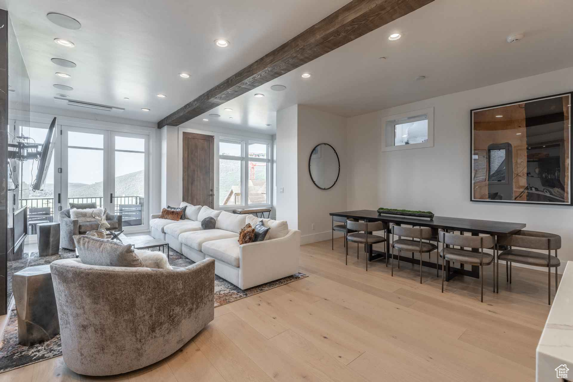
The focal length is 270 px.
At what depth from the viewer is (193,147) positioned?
7.41m

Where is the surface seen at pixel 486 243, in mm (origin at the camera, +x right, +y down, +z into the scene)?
(2103, 555, 2857)

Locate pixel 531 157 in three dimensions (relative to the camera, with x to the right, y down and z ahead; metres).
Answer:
(3.62, -0.50, 4.01)

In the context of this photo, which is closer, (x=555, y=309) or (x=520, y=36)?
(x=555, y=309)

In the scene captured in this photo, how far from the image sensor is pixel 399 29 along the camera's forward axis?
2836mm

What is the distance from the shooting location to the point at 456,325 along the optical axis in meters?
2.38

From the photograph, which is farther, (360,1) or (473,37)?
(473,37)

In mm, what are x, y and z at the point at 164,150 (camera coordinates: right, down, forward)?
(-3117, -1040, 6969)

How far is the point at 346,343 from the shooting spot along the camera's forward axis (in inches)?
83.7

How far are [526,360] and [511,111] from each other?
12.4 feet

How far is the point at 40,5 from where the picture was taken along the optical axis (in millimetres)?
2525

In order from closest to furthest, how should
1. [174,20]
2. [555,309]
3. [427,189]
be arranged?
[555,309] → [174,20] → [427,189]

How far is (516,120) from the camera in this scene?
414 cm

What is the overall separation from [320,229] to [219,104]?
3.26 meters

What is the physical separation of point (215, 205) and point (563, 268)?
7214mm

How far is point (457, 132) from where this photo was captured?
4773 mm

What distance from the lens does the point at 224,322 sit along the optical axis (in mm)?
2453

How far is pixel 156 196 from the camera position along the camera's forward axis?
283 inches

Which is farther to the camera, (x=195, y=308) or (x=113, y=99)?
(x=113, y=99)

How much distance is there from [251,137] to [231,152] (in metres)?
0.85

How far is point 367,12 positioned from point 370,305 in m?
2.75

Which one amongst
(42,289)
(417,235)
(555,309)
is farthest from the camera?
(417,235)

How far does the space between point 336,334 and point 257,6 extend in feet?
9.87
